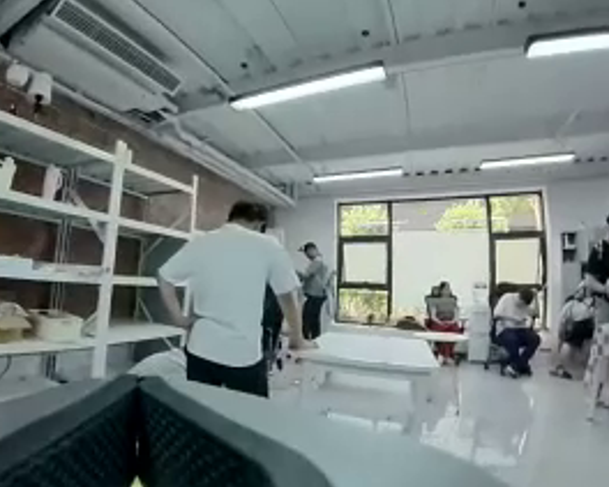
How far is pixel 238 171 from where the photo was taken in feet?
14.27

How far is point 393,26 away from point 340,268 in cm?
383.7

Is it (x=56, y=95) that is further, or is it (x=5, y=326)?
(x=56, y=95)

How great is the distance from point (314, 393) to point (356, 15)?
227.4cm

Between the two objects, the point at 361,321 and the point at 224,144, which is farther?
the point at 361,321

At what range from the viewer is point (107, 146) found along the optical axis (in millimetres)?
2586

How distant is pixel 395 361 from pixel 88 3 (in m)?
2.57

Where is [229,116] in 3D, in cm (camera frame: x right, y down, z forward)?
(-72.2, -134.0, 355.2)

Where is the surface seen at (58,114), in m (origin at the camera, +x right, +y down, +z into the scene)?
(-1.787, -1.002, 2.085)

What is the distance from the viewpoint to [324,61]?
8.795ft

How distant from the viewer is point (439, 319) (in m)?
5.32

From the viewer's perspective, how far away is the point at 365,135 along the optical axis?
423.5 cm

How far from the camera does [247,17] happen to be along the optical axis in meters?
2.13

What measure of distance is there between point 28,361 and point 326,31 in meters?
3.18

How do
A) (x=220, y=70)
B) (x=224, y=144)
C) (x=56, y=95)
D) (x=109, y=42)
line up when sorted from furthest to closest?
(x=224, y=144), (x=220, y=70), (x=56, y=95), (x=109, y=42)

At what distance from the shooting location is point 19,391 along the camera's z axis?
5.209 ft

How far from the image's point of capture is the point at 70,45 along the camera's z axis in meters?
1.63

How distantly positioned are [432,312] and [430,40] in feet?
12.54

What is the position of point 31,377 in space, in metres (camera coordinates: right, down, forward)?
(-1.758, 1.010, 1.842)

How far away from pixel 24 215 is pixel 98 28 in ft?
4.52

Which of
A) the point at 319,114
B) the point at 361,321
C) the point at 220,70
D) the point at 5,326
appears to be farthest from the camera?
the point at 361,321

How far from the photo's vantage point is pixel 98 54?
1.84m

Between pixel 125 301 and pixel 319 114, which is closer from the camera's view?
pixel 125 301
